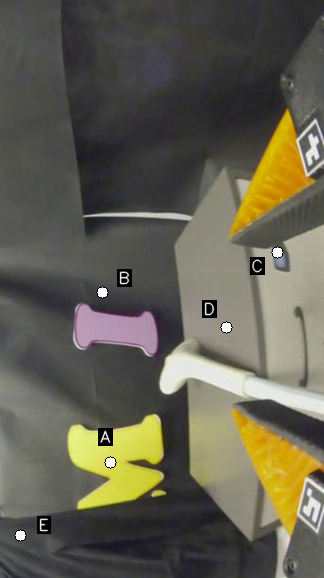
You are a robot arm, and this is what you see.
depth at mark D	0.444 metres
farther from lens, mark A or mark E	mark A
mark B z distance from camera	0.990 metres
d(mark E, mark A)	0.486 metres
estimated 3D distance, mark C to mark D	0.140 metres
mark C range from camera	0.408 metres
